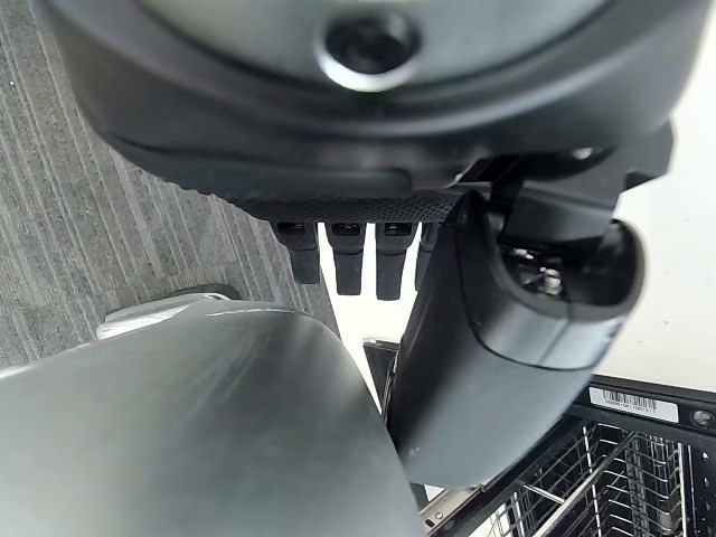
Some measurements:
the point at (668, 346) depth estimate: 255 mm
the point at (492, 105) depth: 48 mm
the point at (52, 476) camera distance: 61 mm
depth reading for the point at (459, 454): 80 mm
distance between the point at (471, 207) and the point at (308, 462): 64 mm
distance camera to the point at (308, 462): 74 mm
the point at (471, 207) distance from lens: 65 mm
real distance the point at (492, 105) to the point at (668, 346): 301 mm
